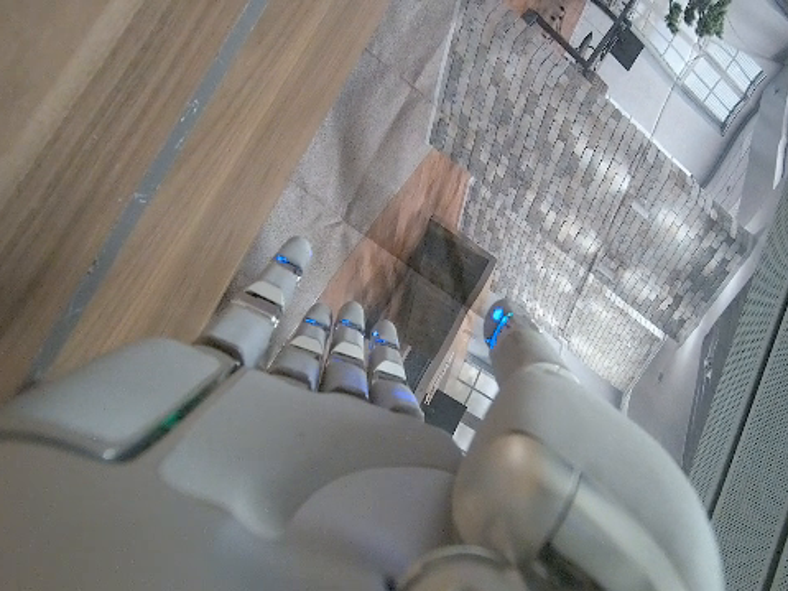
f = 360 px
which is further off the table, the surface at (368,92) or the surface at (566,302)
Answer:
The surface at (566,302).
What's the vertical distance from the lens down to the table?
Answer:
5.3 inches.
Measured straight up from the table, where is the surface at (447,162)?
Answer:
6.9 inches.
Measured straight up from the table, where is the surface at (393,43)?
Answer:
0.9 inches.
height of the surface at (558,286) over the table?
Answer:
17.1 inches.
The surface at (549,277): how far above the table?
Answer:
16.4 inches.
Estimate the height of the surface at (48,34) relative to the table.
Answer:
0.0 inches.
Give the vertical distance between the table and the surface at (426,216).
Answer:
7.3 inches.
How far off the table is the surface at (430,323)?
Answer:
10.4 inches.
